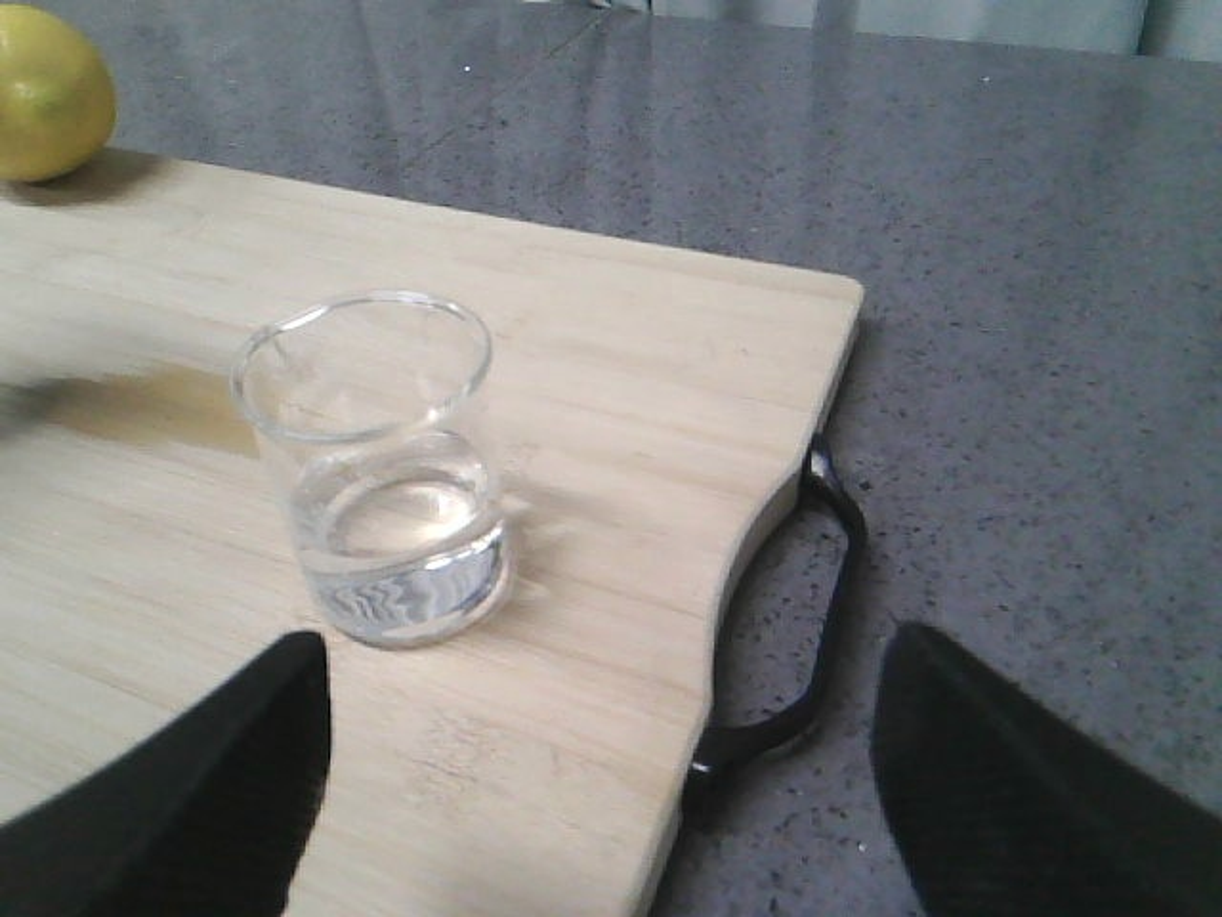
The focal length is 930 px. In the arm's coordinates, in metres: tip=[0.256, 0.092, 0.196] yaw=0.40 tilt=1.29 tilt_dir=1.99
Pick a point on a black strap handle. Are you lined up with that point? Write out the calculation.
Black strap handle: pixel (728, 746)
Spot straight below the gripper: below the image
Error right in the image ≈ 0.017 m
Error up in the image ≈ 0.035 m
Image right, in the arm's axes = (cos(yaw), sin(yaw)) = (cos(0.40), sin(0.40)) = (0.921, 0.389)
Image up, in the arm's axes = (-sin(yaw), cos(yaw)) = (-0.389, 0.921)
Move = error right × image right + error up × image up = 0.017 × (0.921, 0.389) + 0.035 × (-0.389, 0.921) = (0.002, 0.039) m
Goal = tip + move = (0.256, 0.092) + (0.002, 0.039) = (0.258, 0.131) m
Length of the move = √(0.002² + 0.039²) = 0.039 m
Lined up (within 0.02 m)? 0.039 ≥ 0.02, so no
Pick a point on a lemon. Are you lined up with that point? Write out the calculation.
Lemon: pixel (58, 90)
Spot straight below the gripper: below the image
Error right in the image ≈ -0.202 m
Error up in the image ≈ 0.282 m
Image right, in the arm's axes = (cos(yaw), sin(yaw)) = (cos(0.40), sin(0.40)) = (0.921, 0.389)
Image up, in the arm's axes = (-sin(yaw), cos(yaw)) = (-0.389, 0.921)
Move = error right × image right + error up × image up = -0.202 × (0.921, 0.389) + 0.282 × (-0.389, 0.921) = (-0.296, 0.181) m
Goal = tip + move = (0.256, 0.092) + (-0.296, 0.181) = (-0.040, 0.273) m
Length of the move = √((-0.296)² + 0.181²) = 0.347 m
Lined up (within 0.02 m)? 0.347 ≥ 0.02, so no
